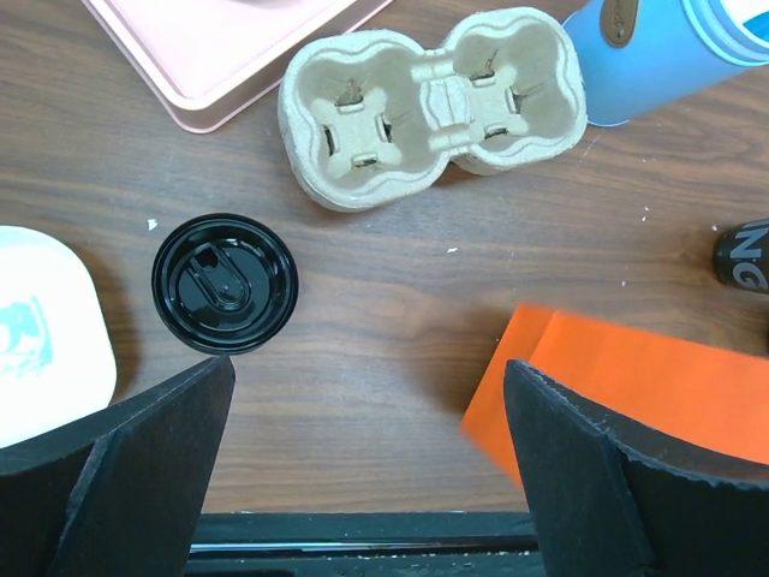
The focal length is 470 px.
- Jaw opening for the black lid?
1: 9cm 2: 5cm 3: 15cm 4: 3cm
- 1
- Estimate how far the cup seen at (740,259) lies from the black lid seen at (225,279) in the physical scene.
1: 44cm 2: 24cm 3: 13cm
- 1
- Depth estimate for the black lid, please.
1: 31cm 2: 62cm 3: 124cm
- 1
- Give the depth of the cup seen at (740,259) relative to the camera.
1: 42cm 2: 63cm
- 1
